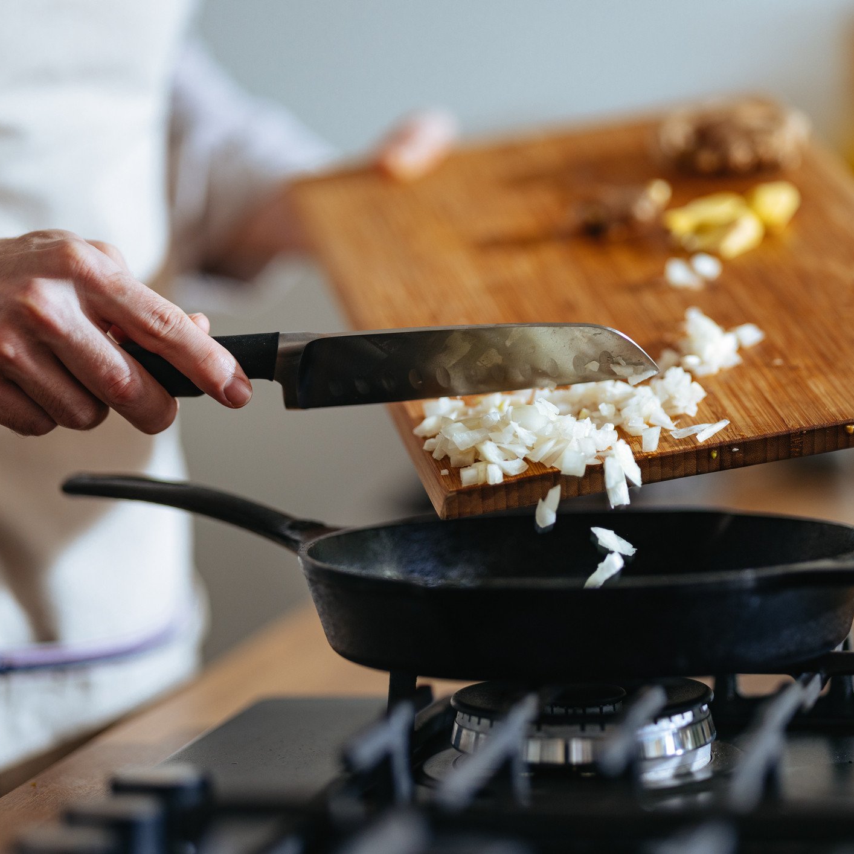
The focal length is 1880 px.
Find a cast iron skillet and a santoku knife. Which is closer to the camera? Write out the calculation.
Cast iron skillet: pixel (543, 595), depth: about 77.4 cm
Santoku knife: pixel (420, 361), depth: about 86.9 cm
Depths: 77.4 < 86.9
Answer: cast iron skillet
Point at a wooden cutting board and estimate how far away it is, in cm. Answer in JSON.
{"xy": [792, 284], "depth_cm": 101.1}
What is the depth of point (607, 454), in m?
0.850
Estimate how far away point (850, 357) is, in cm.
92.2
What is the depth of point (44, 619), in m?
1.144
